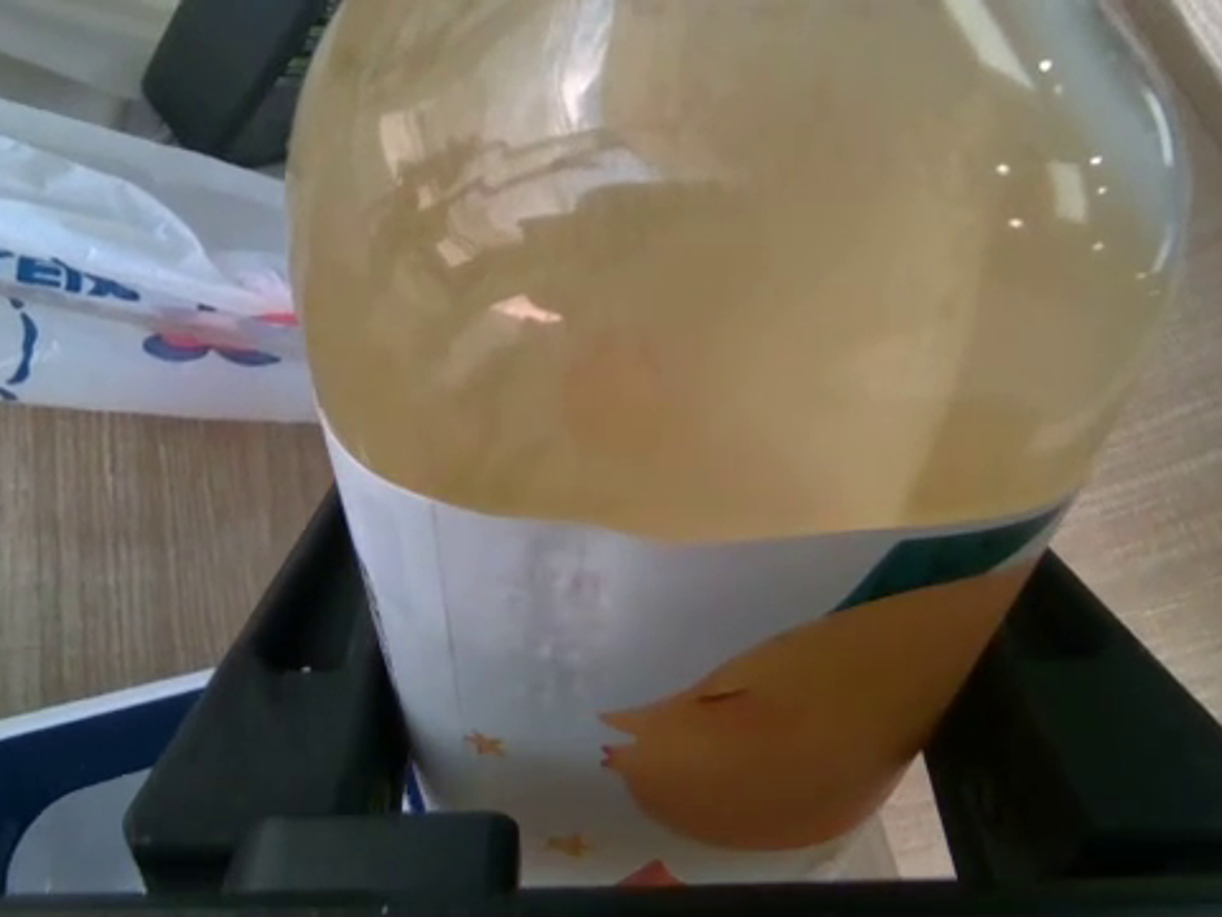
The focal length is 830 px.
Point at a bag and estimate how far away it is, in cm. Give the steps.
Pixel: (14, 255)
Edge pixels: (20, 400), (44, 113)
Apparent size = √((44 - 20)² + (400 - 113)²) = 288 px
Physical size ≈ 6.3 cm
Depth = focal length × physical size / apparent size = 830 × 6.3 / 288 = 18.2 cm
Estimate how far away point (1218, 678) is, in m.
0.301
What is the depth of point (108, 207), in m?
0.175
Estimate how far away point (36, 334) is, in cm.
18.4
